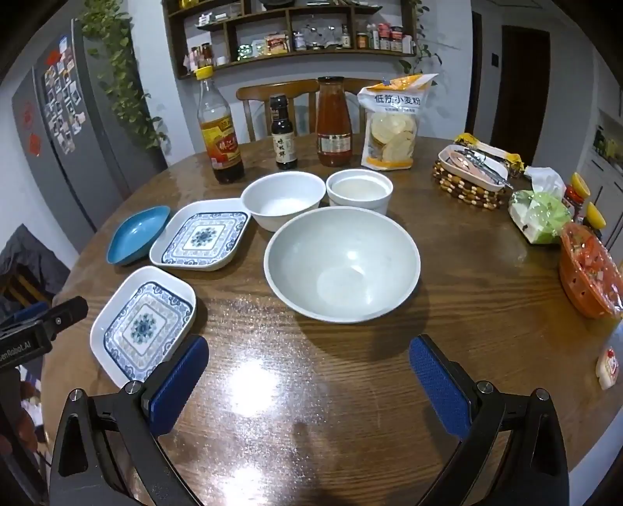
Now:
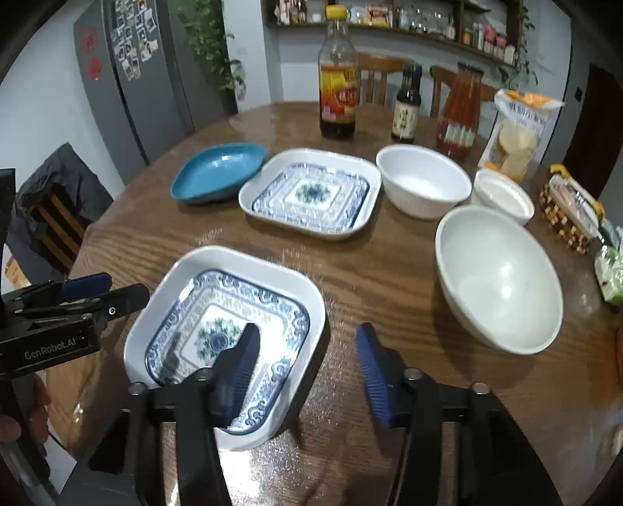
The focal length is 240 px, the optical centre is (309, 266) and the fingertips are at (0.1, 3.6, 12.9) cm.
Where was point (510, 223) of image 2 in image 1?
[356, 211]
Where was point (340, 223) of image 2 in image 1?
[221, 255]
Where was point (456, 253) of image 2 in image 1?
[303, 255]
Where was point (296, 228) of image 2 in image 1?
[188, 268]
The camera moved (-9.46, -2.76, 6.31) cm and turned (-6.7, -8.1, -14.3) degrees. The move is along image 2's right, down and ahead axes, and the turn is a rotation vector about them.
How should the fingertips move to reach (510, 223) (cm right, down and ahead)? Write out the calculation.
In image 1: (356, 211)
Lens distortion: too large to triangulate
Depth by eye ≈ 17.3 cm
Right of the camera ≈ 19.9 cm
Down from the camera ≈ -4.3 cm
Offset = (right, down, depth) - fingertips = (19.9, -4.3, 17.3) - (0.1, 3.6, 12.9) = (19.8, -7.9, 4.4) cm
Would the fingertips close on that exact spot? no
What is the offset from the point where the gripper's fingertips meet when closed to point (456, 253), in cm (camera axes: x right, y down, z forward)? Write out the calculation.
In image 1: (303, 255)
Lens distortion: too large to triangulate
Depth by eye ≈ 18.9 cm
Right of the camera ≈ 13.3 cm
Down from the camera ≈ -1.2 cm
Offset = (right, down, depth) - fingertips = (13.3, -1.2, 18.9) - (0.1, 3.6, 12.9) = (13.2, -4.8, 6.0) cm
Would the fingertips close on that exact spot? no
